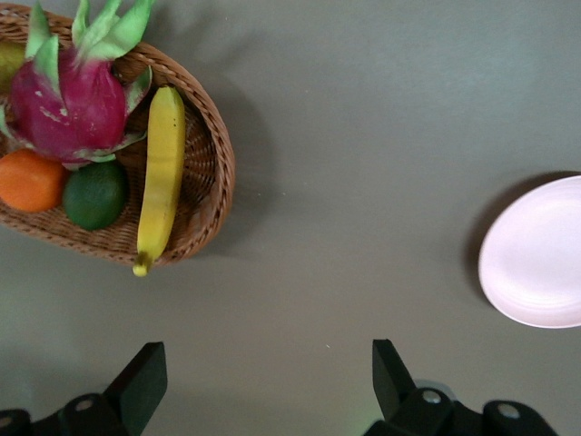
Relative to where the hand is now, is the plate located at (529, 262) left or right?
right
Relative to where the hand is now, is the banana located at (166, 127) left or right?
left
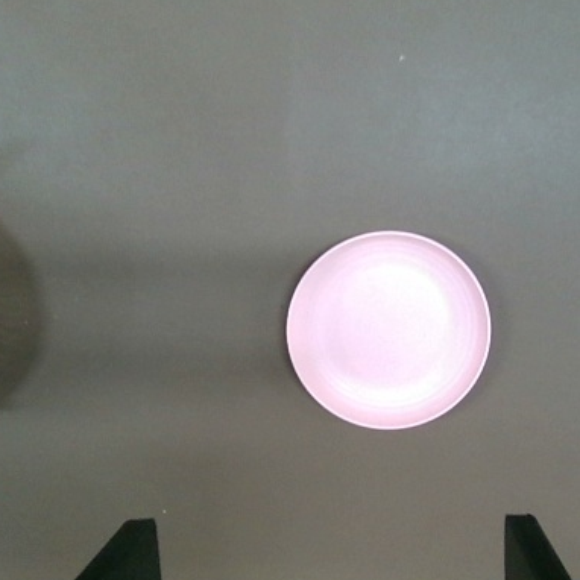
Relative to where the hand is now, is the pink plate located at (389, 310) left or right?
right
